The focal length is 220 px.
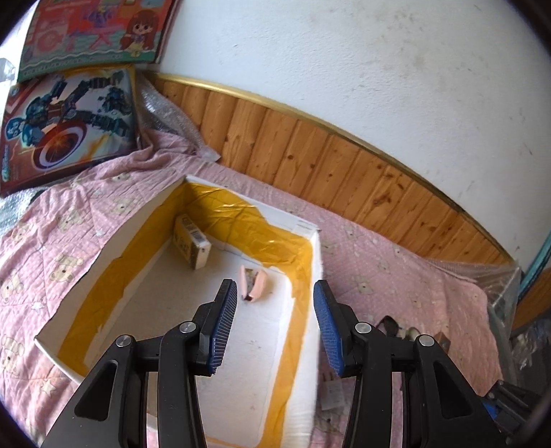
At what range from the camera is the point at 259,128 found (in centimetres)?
57.9

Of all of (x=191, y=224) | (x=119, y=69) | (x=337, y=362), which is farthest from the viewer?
(x=119, y=69)

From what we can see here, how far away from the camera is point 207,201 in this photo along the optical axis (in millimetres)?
336

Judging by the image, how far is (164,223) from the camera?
304mm

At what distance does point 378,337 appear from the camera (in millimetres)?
67

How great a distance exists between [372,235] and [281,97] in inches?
18.65

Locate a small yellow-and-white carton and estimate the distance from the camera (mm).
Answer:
(192, 243), 314 mm

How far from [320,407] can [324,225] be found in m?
0.440

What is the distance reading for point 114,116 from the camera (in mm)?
419

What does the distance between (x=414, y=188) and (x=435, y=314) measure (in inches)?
14.42

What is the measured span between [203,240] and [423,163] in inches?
23.77

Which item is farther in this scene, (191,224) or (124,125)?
(124,125)

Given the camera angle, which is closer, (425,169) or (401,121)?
(401,121)

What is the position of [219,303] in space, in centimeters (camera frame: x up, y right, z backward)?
(-3.5, -2.5, -9.1)

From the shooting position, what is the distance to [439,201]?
0.551m

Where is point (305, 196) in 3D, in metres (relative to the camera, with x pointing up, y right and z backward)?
(0.083, 0.089, -0.656)

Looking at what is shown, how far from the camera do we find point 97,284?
0.168 meters

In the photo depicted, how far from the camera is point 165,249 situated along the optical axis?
335 millimetres
